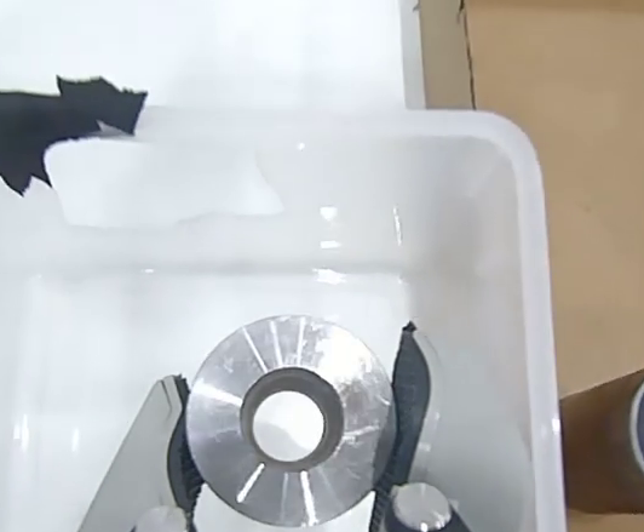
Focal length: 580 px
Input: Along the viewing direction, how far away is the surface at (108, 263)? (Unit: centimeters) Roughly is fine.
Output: 25 centimeters.
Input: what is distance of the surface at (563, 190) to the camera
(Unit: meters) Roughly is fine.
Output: 0.28 meters.
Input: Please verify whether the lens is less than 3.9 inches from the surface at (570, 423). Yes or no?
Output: No.
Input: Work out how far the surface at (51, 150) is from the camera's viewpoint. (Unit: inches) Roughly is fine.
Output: 7 inches.
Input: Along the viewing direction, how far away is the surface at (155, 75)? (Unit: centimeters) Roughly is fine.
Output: 30 centimeters.
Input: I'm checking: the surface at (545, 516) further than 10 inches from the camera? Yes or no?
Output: No.
